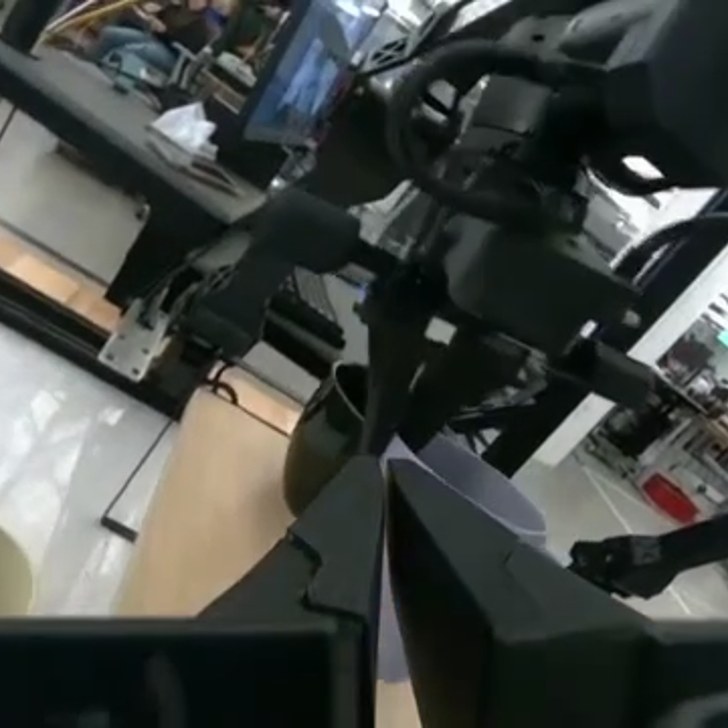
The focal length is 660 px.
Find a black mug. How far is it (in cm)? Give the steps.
Position in the image: (326, 433)
Edge pixels: (291, 513), (359, 364)
Apparent span = √((359 − 291)² + (513 − 364)²) = 164 px
Real span ≈ 10.7 cm
Depth = focal length × real span ÷ apparent span = 660 × 10.7 ÷ 164 = 43.1 cm
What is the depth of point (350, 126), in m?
0.488
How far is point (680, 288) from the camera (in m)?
0.709
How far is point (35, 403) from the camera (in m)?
0.591
